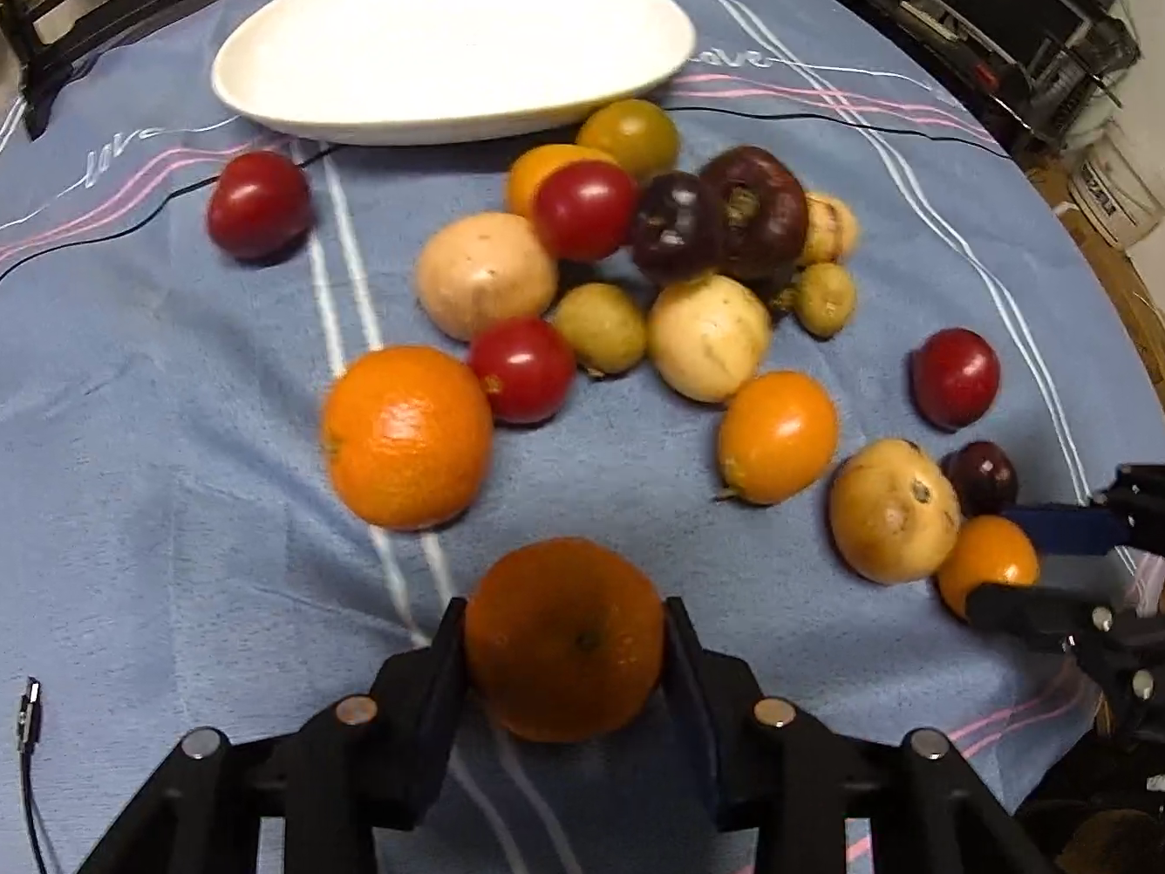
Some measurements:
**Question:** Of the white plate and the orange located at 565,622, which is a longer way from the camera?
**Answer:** white plate

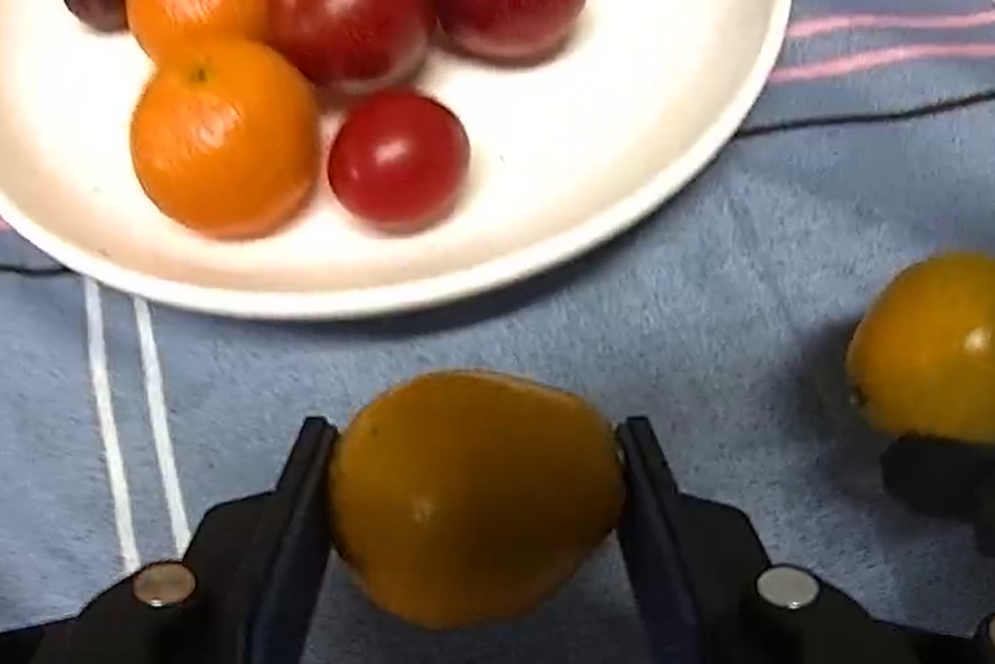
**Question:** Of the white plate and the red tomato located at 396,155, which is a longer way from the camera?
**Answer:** white plate

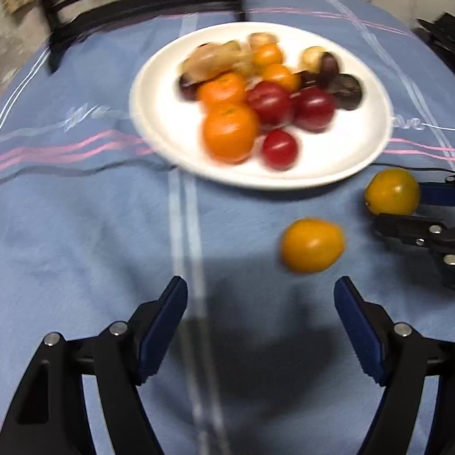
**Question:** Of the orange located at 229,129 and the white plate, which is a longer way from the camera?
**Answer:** white plate

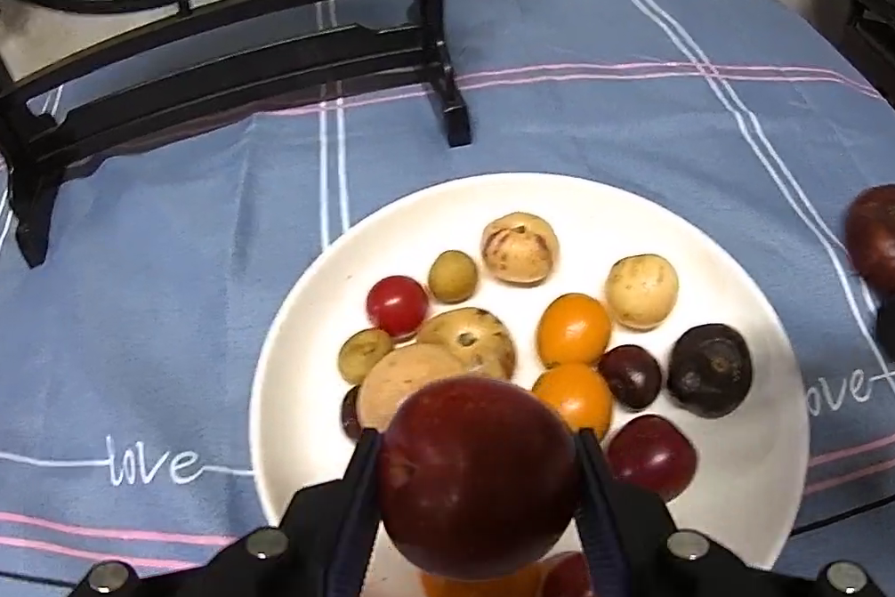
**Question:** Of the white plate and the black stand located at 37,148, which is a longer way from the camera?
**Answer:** black stand

